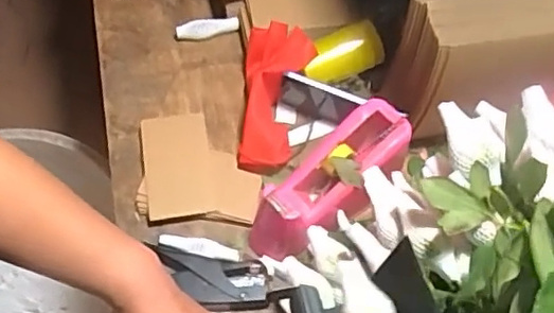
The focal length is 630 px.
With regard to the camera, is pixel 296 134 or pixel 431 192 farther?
pixel 296 134

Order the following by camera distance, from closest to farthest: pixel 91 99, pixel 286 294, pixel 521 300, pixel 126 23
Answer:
pixel 521 300 → pixel 286 294 → pixel 126 23 → pixel 91 99

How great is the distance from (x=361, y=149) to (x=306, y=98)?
0.136 metres

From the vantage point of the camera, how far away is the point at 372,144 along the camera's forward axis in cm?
71.0

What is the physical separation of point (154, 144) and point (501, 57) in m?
0.422

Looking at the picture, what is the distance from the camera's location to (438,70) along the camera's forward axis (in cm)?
65.4

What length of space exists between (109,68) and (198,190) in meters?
0.205

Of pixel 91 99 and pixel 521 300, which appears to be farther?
pixel 91 99

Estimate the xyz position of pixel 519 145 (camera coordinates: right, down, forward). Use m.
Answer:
(0.191, -0.008, 0.493)

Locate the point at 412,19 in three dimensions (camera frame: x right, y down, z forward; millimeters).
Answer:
(143, -144, 662)

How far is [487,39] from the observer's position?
0.625 metres

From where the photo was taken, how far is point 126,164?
29.88 inches

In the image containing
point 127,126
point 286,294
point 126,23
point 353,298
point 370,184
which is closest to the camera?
point 353,298

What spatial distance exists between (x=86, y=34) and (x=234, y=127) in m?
1.273

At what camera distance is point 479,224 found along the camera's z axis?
0.482 m

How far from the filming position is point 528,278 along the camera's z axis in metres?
0.428

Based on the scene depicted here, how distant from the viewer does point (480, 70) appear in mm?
684

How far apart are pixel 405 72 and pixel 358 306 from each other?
0.314 m

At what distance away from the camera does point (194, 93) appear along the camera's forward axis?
85.0 cm

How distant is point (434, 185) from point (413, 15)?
0.242m

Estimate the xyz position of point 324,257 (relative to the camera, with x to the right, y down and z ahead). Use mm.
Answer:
(47, 98, 611)

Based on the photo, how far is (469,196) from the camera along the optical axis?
48.7 cm

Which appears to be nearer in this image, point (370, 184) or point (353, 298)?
point (353, 298)
